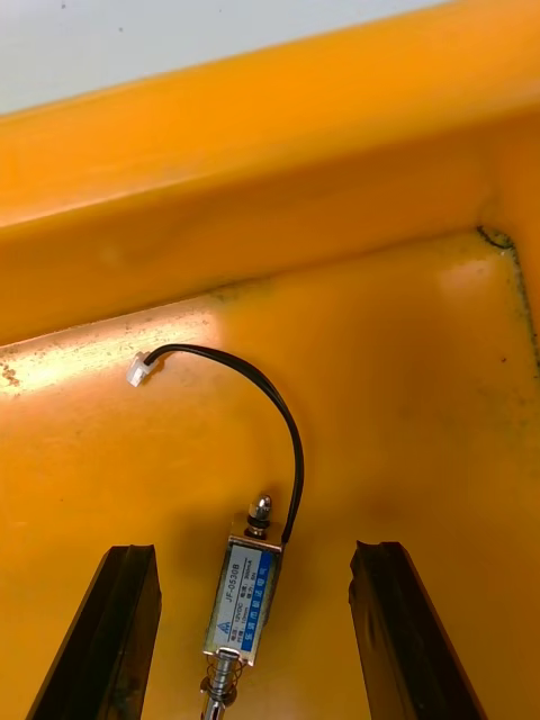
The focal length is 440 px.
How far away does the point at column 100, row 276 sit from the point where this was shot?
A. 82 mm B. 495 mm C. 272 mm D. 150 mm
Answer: A
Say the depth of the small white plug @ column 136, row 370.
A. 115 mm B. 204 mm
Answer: A
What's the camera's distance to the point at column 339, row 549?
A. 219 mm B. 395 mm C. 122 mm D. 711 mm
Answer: C
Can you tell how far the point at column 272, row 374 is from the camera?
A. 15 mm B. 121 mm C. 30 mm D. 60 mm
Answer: B
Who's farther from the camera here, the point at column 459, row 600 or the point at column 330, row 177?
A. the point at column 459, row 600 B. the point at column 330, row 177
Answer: A
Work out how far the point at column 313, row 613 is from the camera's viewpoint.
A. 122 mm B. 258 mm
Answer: A
